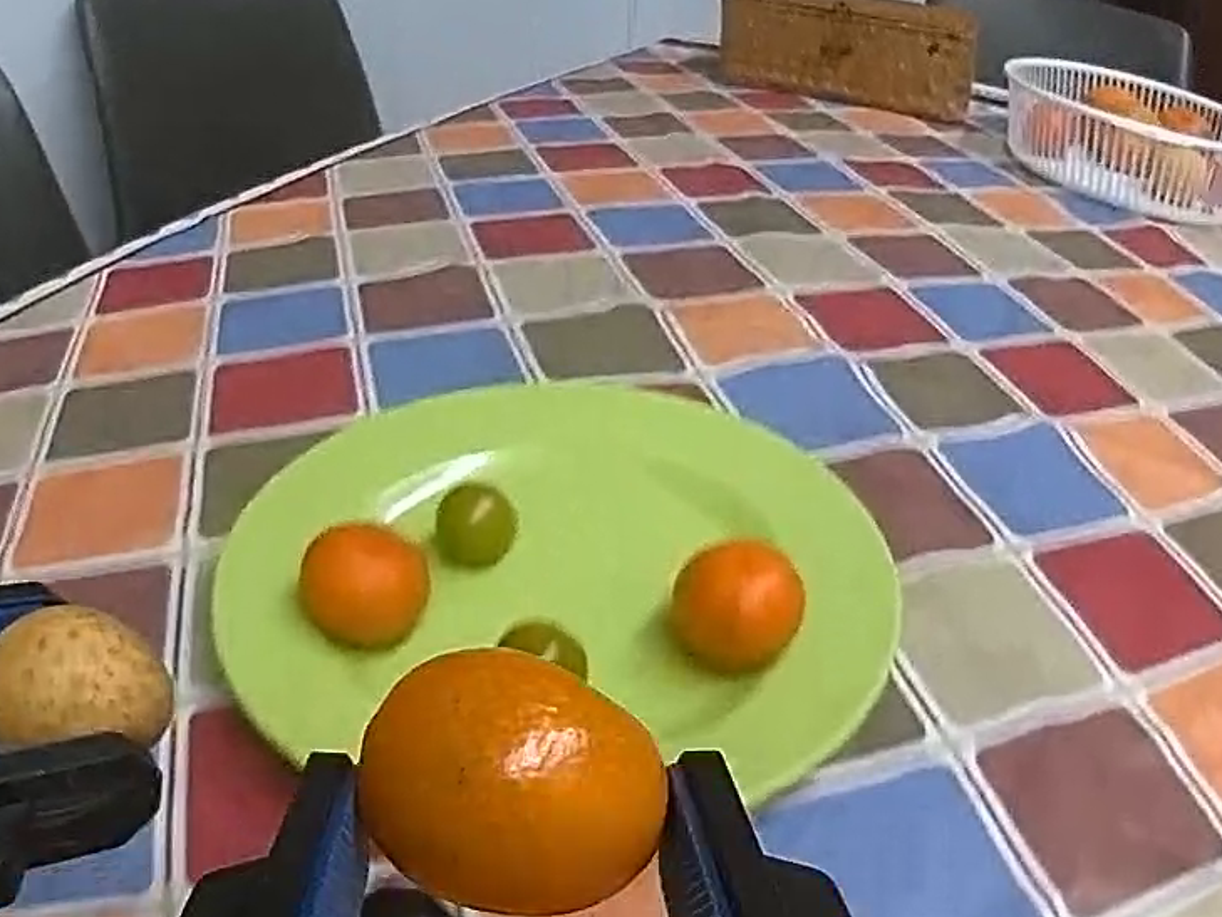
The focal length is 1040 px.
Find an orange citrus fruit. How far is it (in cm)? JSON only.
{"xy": [735, 614], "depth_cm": 29.1}
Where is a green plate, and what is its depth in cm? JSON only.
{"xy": [624, 485], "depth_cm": 38.4}
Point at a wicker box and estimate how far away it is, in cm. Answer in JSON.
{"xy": [847, 46], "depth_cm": 88.3}
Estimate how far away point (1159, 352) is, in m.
0.493
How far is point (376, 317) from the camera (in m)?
0.522
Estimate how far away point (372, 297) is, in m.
0.544
